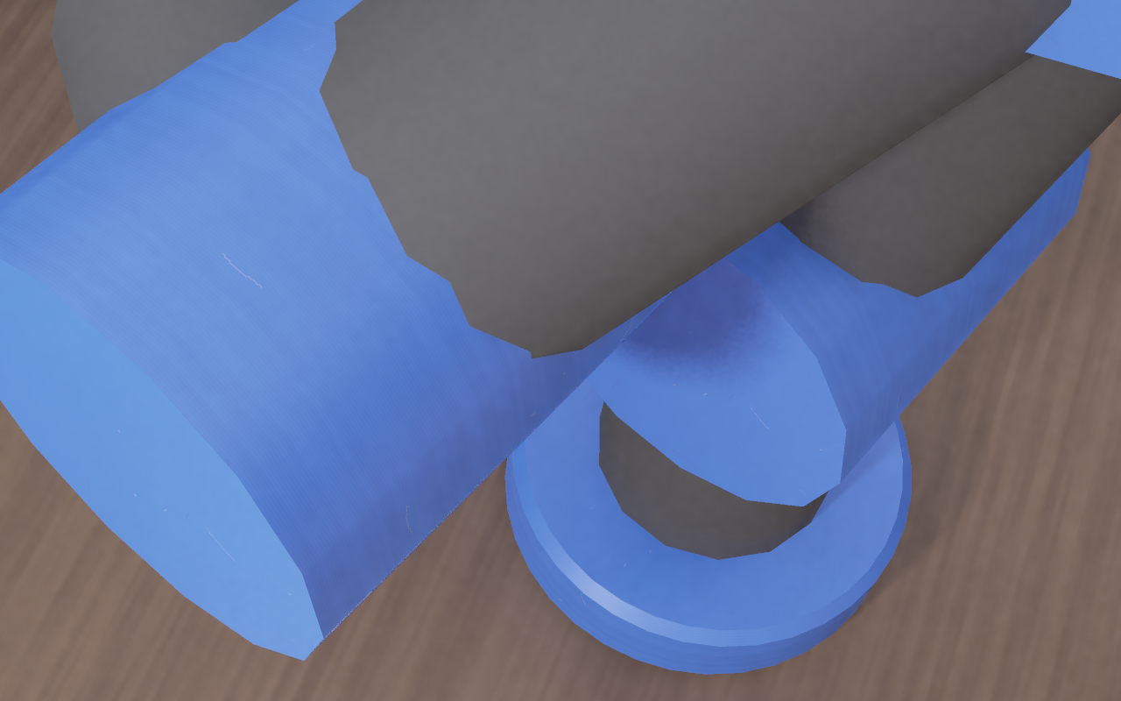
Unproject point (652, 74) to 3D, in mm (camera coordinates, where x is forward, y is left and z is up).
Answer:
(307, -15, 46)

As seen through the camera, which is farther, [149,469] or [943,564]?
[943,564]

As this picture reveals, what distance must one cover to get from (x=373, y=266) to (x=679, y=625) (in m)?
0.29

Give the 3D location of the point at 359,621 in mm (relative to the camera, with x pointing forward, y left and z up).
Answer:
(616, 67, -91)

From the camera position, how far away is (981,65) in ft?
1.03

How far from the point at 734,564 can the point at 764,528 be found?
0.88 inches

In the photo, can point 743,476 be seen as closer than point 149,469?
No

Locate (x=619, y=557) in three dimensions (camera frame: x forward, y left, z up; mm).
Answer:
(599, -19, -67)

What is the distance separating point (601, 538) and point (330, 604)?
275 millimetres

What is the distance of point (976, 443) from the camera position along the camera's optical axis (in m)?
0.67

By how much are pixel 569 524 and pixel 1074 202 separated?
19.5 centimetres

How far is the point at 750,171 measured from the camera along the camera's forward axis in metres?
0.32

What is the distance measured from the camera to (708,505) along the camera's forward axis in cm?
57.0

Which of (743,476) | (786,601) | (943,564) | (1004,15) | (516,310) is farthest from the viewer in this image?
(943,564)

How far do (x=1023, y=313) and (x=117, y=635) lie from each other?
355 millimetres

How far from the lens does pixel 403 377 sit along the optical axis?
32.6cm

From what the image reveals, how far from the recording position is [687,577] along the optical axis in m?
0.60

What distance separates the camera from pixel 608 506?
23.92 inches

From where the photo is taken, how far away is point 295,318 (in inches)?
12.41

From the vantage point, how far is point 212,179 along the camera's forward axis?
321mm

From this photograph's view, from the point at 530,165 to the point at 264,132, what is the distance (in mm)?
49

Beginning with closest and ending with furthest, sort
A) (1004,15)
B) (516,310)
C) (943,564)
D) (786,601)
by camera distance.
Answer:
(1004,15) → (516,310) → (786,601) → (943,564)
